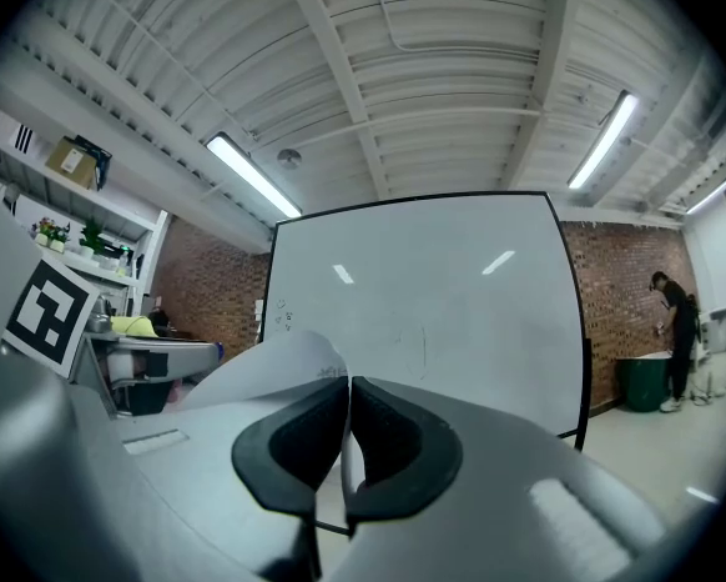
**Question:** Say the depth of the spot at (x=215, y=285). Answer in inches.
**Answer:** 114.5 in

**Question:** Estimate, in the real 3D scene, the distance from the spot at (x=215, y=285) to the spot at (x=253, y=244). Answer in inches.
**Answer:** 52.0 in

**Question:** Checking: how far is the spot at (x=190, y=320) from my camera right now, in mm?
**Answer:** 2958 mm

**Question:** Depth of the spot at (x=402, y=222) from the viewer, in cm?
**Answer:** 64.0 cm

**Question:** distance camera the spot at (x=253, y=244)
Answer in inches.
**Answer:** 98.7 in

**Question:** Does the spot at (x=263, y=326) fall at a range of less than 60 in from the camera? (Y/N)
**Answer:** Y

